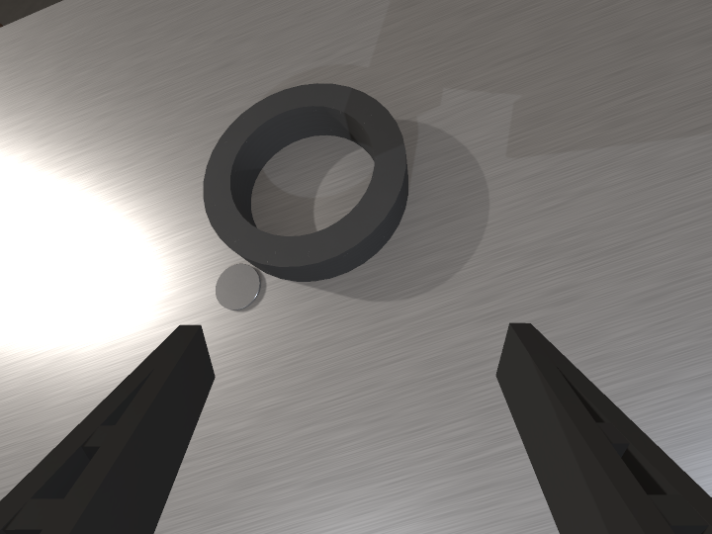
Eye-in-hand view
To grasp the coin, the jaws have to slide left.
In the gripper's forward direction, the gap from the tips to the coin measures 10.1 cm.
To be level with the spot at (275,238), the gripper must still advance 9.5 cm.
Laterally, the roll of tape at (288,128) lies away from the gripper tips by 3.8 cm left.
Seen from the gripper's frame, the fingertips reach the spot at (488,110) by moving 7.4 cm right, 3.1 cm up and 15.7 cm forward.
In this image, the spot at (275,238) sits on the gripper's left.
The gripper, to aim squarely at the roll of tape, must move in the image up.
Along where the gripper points, the separation between its tips and the roll of tape is 15.9 cm.
